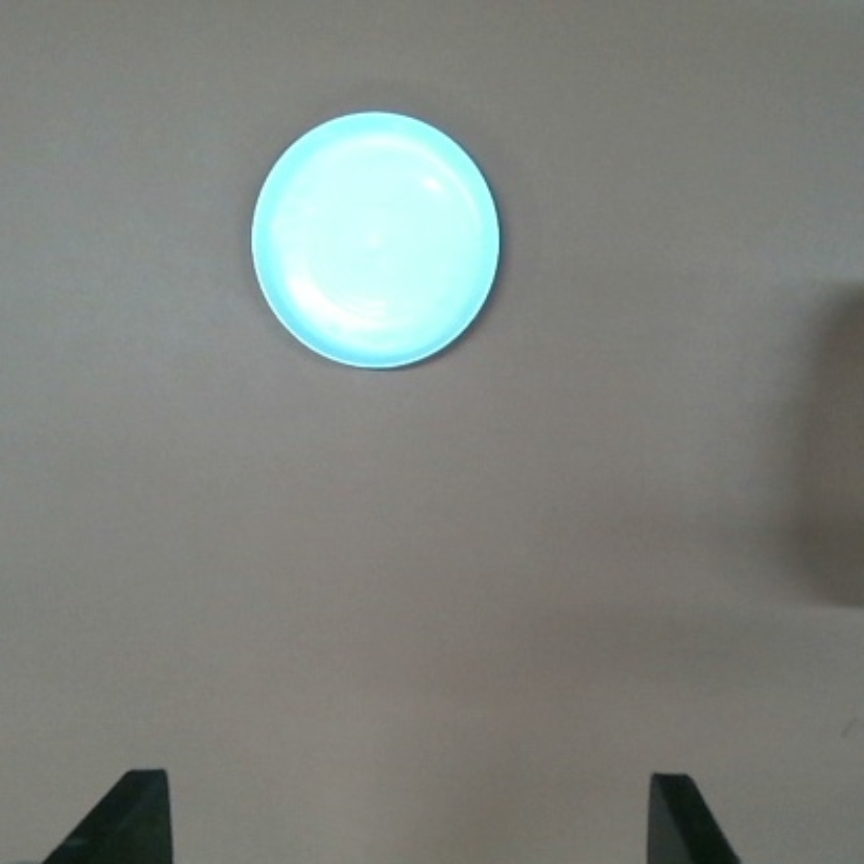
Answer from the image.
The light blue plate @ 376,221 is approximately 7.3 inches in width.
